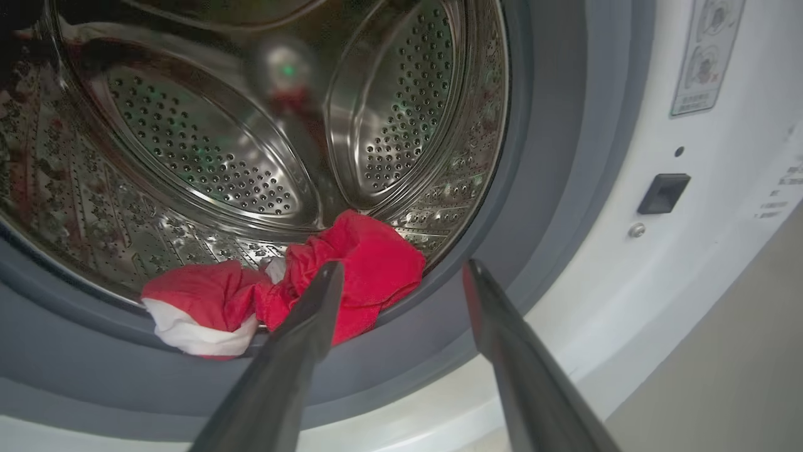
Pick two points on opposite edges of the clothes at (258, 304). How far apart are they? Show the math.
Actual span ≈ 18.2 cm
Edge pixels: (159, 338), (421, 251)
Span in the image = √((421 - 159)² + (338 - 251)²) = 276 px
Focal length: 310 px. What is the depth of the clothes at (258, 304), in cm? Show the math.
Distance = focal length · actual span / span in the image = 310 · 18.2 / 276 = 20.4 cm
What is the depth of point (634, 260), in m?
0.172
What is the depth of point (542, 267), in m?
0.153
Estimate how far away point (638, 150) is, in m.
0.127
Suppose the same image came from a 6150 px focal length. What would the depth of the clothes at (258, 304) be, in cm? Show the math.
Distance = focal length · actual span / span in the image = 6150 · 18.2 / 276 = 405.5 cm
